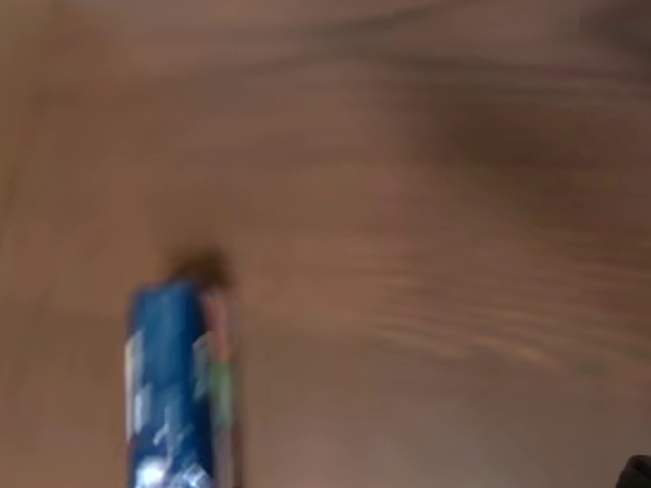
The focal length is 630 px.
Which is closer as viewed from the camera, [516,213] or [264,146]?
[516,213]

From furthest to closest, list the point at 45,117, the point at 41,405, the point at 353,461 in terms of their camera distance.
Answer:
the point at 45,117, the point at 41,405, the point at 353,461

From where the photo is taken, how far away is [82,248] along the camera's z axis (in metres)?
0.566

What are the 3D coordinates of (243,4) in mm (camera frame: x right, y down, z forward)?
(-78, -224, 596)

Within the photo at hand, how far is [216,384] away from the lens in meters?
0.453

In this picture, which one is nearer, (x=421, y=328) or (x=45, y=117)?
(x=421, y=328)

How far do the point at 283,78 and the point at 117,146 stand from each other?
0.172m

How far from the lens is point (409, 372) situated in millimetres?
464

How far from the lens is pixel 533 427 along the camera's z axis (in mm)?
436

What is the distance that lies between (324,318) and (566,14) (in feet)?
0.950

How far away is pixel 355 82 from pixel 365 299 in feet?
0.605

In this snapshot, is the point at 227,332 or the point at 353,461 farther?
the point at 227,332

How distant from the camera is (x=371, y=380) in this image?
0.469 metres

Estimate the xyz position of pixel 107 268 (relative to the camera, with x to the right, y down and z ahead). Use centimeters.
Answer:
(-19.9, 2.2, 55.3)

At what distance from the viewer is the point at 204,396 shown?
17.09 inches

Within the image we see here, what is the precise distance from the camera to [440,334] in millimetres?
467

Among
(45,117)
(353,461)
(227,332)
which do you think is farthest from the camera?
(45,117)

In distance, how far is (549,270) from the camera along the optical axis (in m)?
0.463

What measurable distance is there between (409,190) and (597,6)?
188mm

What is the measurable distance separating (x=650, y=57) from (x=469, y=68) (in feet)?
0.386

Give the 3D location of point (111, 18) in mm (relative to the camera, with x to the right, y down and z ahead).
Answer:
(-222, -235, 637)

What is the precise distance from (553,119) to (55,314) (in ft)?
1.455

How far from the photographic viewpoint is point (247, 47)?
0.582m
